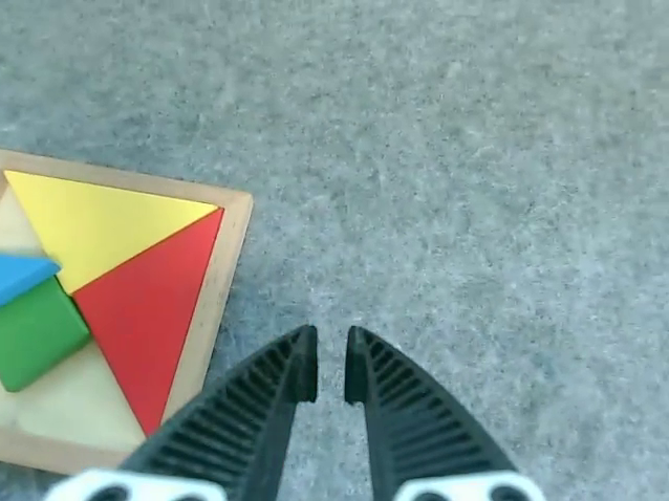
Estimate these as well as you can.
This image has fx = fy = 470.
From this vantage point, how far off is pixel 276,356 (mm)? 114 mm
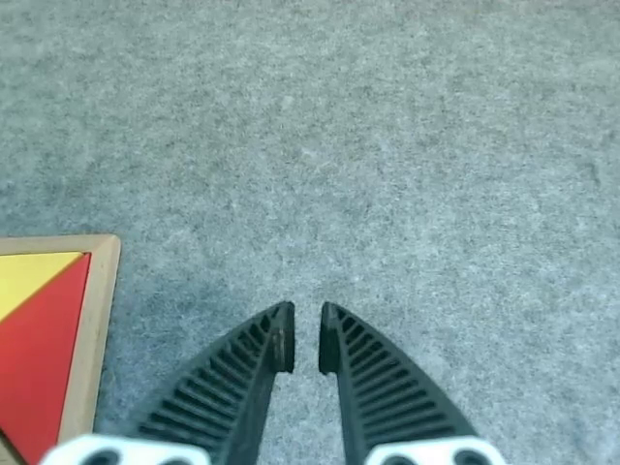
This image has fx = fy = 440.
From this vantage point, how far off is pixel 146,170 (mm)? 235 mm
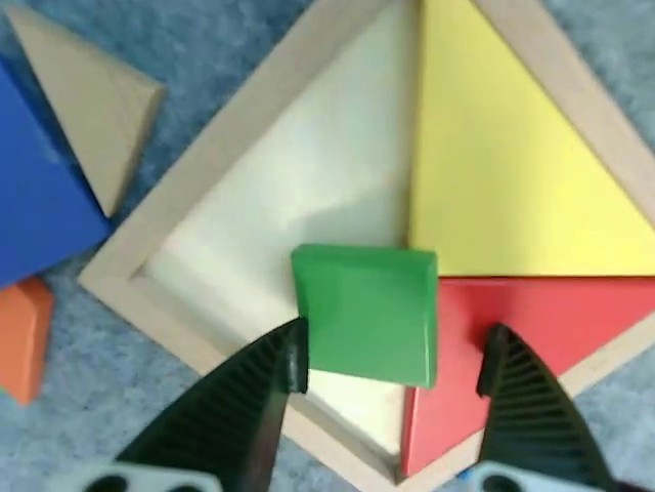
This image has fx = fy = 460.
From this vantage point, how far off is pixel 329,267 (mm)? 111 mm
